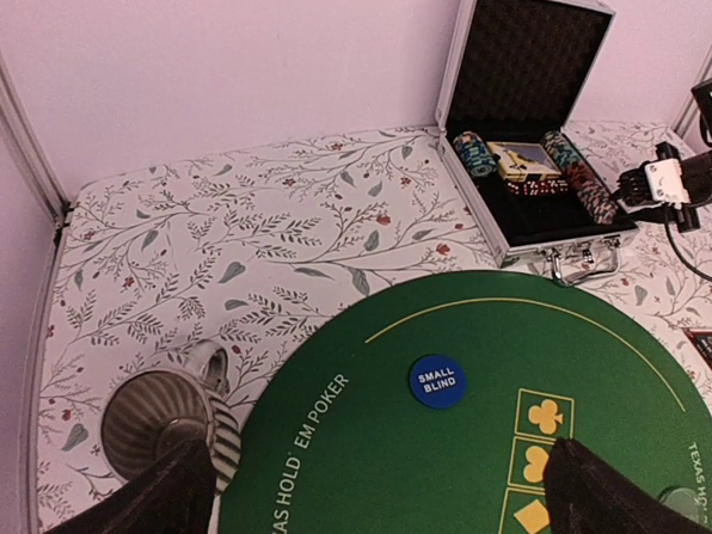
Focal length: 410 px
1. Straight-line distance from the fingertips of the gripper to the blue disc: greater than 110 millimeters? True or false?
true
2. Is the gripper located right or left of the cup in the camera view?
right
3. Is 90 millimeters forward too short, in the sense that the gripper's fingertips would stop short of the cup? True or false?
true
